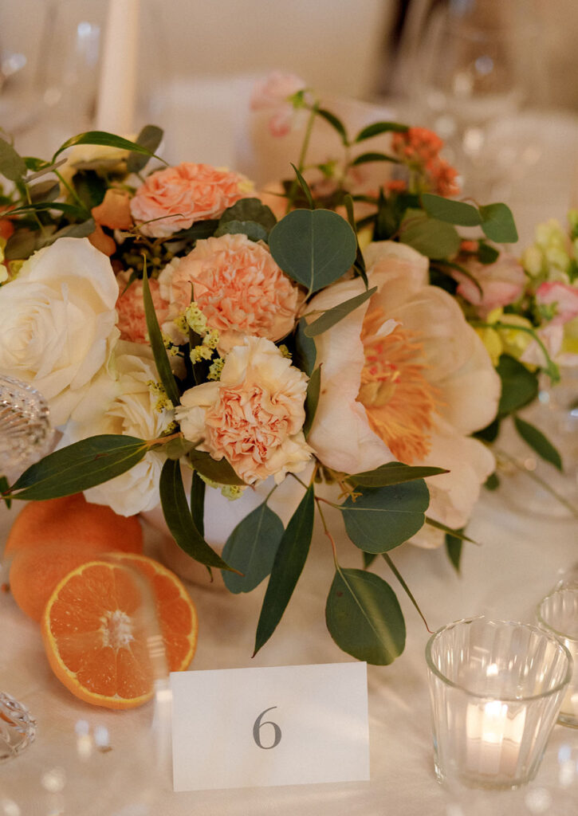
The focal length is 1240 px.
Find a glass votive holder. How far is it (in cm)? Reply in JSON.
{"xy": [494, 700], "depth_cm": 52.1}
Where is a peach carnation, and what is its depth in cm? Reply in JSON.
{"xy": [250, 413], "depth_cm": 53.2}
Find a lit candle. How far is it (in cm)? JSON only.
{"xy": [494, 738], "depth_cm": 53.3}
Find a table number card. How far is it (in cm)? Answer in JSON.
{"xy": [270, 726], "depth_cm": 55.5}
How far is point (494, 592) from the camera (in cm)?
68.2
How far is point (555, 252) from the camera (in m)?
0.725
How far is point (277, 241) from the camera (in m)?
0.553
